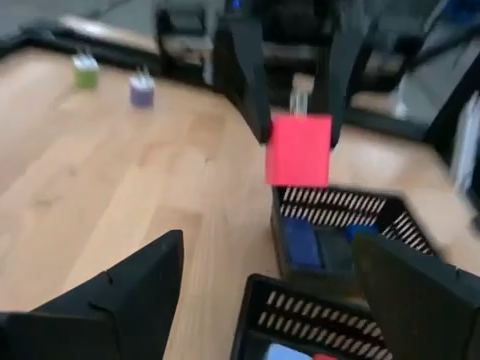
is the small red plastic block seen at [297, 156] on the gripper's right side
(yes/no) yes
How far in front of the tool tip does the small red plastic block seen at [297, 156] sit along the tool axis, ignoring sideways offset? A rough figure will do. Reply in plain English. In the gripper's forward direction, the gap from the tips to the small red plastic block seen at [297, 156] measures 8 cm.
